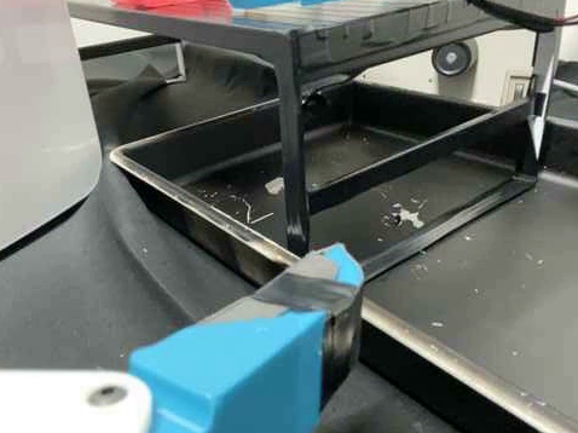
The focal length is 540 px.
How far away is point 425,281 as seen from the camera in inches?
11.49

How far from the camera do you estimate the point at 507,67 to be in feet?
1.56

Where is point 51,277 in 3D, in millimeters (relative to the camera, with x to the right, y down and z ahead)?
(-132, 34, 298)

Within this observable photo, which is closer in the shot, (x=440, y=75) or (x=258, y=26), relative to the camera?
(x=258, y=26)

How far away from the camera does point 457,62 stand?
50.3cm

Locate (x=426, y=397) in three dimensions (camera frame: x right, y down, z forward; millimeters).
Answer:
(50, 66, 203)

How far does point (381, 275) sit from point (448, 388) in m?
0.11

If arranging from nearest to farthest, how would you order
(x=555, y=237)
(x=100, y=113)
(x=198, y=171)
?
(x=555, y=237)
(x=198, y=171)
(x=100, y=113)

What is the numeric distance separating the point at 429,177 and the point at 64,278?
0.26m

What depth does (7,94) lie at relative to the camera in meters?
0.32

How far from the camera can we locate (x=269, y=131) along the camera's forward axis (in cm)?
46.1

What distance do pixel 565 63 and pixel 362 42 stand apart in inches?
18.43

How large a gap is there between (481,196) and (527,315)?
12.0 centimetres

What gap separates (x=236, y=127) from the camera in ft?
1.44

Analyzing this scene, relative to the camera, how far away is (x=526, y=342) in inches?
9.81

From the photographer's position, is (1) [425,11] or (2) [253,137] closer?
(1) [425,11]

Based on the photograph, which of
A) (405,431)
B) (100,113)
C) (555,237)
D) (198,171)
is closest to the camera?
(405,431)

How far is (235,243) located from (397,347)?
0.11 m

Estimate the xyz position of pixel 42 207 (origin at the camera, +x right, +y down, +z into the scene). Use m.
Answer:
(-0.160, -0.006, 0.349)

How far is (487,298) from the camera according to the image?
277 millimetres

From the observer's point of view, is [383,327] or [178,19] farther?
[178,19]

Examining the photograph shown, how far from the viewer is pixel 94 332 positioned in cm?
25.6

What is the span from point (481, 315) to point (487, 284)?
0.03 meters
